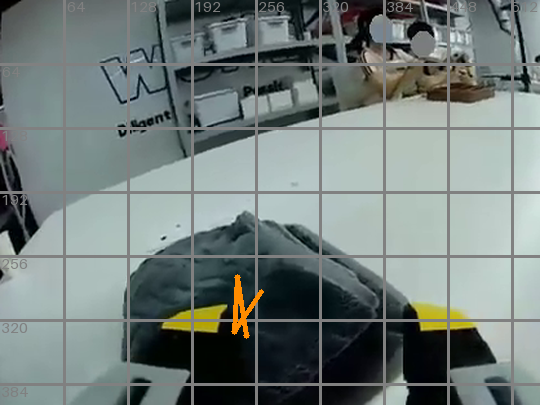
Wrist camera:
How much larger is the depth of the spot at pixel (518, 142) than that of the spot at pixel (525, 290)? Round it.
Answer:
25cm
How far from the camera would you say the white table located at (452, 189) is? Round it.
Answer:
31cm
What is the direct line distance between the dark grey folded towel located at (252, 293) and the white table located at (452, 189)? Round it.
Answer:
30cm
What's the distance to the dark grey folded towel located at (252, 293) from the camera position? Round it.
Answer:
15cm
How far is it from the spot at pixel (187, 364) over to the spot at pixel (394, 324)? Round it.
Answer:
11cm
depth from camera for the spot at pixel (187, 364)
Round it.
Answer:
7cm
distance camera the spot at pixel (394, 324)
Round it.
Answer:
13cm
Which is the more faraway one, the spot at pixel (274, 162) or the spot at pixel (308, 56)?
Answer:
the spot at pixel (308, 56)
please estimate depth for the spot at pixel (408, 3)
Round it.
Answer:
243cm
